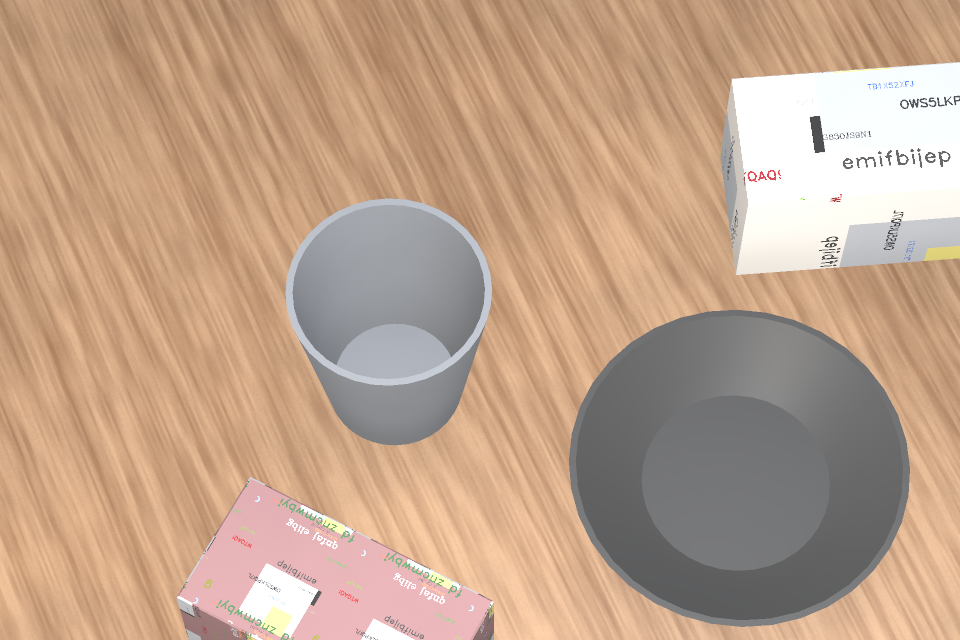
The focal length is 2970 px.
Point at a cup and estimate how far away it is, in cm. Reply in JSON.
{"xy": [390, 315], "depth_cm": 134.1}
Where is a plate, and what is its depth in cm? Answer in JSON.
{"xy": [739, 468], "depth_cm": 131.7}
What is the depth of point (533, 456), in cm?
132.4
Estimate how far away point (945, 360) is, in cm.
134.3
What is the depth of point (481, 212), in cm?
137.5
